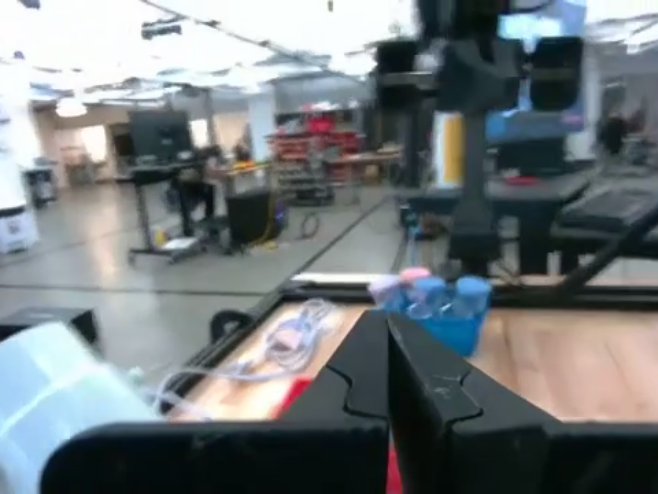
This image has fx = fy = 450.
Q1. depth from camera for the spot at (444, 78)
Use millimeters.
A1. 381

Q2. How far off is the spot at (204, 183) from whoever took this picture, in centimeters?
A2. 451.3

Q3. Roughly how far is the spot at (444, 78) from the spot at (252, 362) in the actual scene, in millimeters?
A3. 459

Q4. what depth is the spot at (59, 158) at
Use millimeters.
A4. 5314

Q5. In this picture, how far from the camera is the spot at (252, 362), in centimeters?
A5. 64.4

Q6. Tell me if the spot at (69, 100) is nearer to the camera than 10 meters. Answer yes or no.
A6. Yes.

